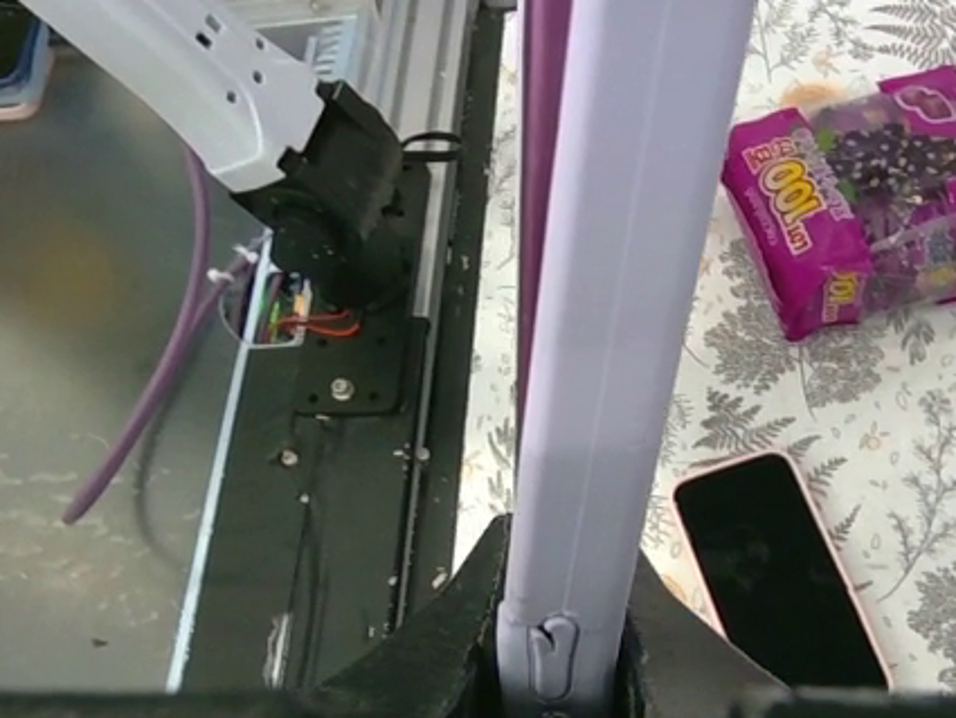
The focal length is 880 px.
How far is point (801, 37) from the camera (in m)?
0.64
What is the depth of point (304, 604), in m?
0.51
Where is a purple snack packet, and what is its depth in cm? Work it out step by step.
Location: (898, 196)
Edges: (861, 99), (920, 303)
Apparent span = sqrt((920 - 861)**2 + (303 - 99)**2) = 212 px
Physical span ~ 12.4 cm
Distance from the camera = focal length * physical span / apparent span = 880 * 12.4 / 212 = 51.5 cm
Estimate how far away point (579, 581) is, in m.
0.08
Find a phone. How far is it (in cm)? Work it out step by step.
Location: (777, 588)
Edges: (718, 612), (838, 561)
Apparent span = sqrt((838 - 718)**2 + (612 - 561)**2) = 130 px
Physical span ~ 7.0 cm
Distance from the camera = focal length * physical span / apparent span = 880 * 7.0 / 130 = 47.4 cm
